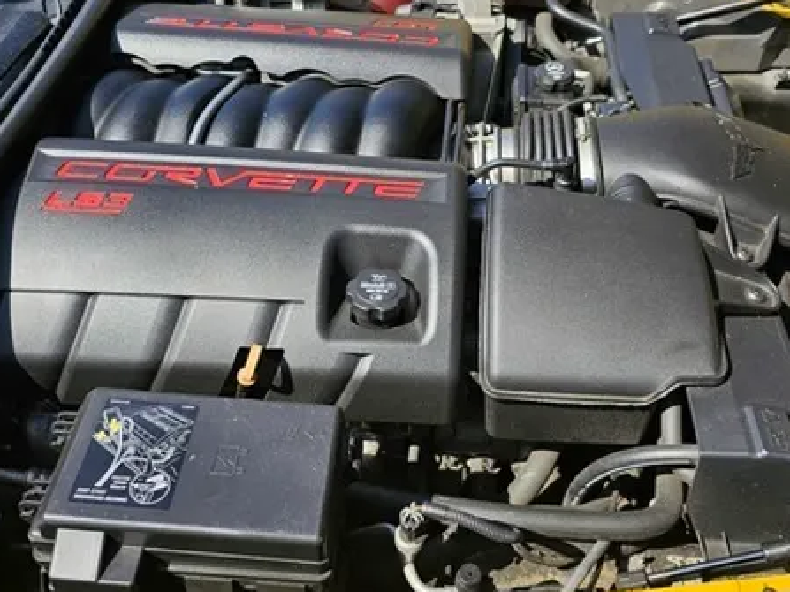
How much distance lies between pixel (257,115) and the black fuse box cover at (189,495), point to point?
~0.53 m.
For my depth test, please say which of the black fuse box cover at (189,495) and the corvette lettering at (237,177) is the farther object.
The corvette lettering.
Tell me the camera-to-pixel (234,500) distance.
~1.28 m.
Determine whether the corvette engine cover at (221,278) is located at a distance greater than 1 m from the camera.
Yes.
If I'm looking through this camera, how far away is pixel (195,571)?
~1.30 m.
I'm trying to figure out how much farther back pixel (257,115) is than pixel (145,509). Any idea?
~0.38 m.
